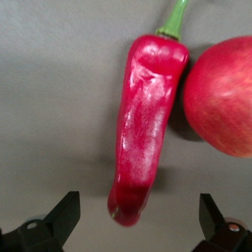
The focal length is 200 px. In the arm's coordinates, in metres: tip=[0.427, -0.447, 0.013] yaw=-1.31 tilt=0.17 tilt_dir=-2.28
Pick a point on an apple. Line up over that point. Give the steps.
Apple: at (248, 97)
Going straight down, the gripper lands at: (140, 205)
Error right in the image ≈ 0.057 m
Error up in the image ≈ 0.089 m
Image right, in the arm's axes = (cos(yaw), sin(yaw)) = (cos(-1.31), sin(-1.31)) = (0.258, -0.966)
Image up, in the arm's axes = (-sin(yaw), cos(yaw)) = (0.966, 0.258)
Move = error right · image right + error up · image up = 0.057 · (0.258, -0.966) + 0.089 · (0.966, 0.258) = (0.101, -0.032) m
Target = tip + move = (0.427, -0.447) + (0.101, -0.032) = (0.528, -0.479) m
Distance to move = √(0.101² + (-0.032)²) = 0.106 m
Lined up to begin with (within 0.02 m)? 0.106 ≥ 0.02, so no
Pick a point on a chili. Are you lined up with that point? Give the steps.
Chili: at (143, 120)
Going straight down, the gripper lands at: (140, 205)
Error right in the image ≈ 0.004 m
Error up in the image ≈ 0.073 m
Image right, in the arm's axes = (cos(yaw), sin(yaw)) = (cos(-1.31), sin(-1.31)) = (0.258, -0.966)
Image up, in the arm's axes = (-sin(yaw), cos(yaw)) = (0.966, 0.258)
Move = error right · image right + error up · image up = 0.004 · (0.258, -0.966) + 0.073 · (0.966, 0.258) = (0.072, 0.015) m
Target = tip + move = (0.427, -0.447) + (0.072, 0.015) = (0.499, -0.432) m
Distance to move = √(0.072² + 0.015²) = 0.074 m
Lined up (within 0.02 m)? 0.074 ≥ 0.02, so no
